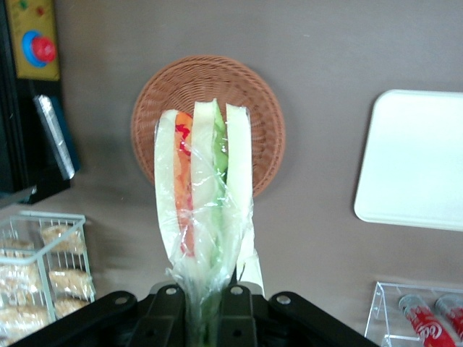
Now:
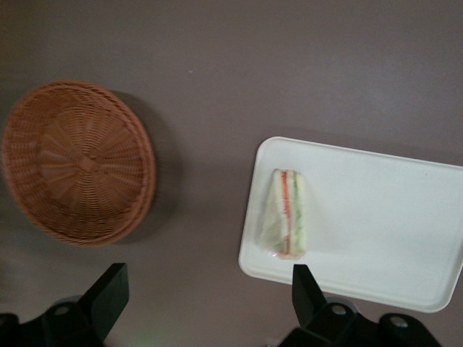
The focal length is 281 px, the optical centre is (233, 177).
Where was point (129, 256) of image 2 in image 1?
hidden
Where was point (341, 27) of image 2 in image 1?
out of view
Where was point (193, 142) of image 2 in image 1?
[310, 103]
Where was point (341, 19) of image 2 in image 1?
out of view
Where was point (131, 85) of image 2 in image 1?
[247, 54]
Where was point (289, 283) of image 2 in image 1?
[401, 223]
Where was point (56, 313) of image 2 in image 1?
on the gripper
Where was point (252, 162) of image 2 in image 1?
[367, 116]
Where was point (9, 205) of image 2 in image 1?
[130, 182]
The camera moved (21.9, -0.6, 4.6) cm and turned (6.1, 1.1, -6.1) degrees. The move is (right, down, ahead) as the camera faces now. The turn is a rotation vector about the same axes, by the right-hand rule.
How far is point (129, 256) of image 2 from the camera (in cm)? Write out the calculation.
Same point in image 1: hidden, so can't triangulate
Depth ≈ 56.8 cm
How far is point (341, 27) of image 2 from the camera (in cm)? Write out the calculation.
Same point in image 1: out of view, so can't triangulate
Depth ≈ 43.5 cm
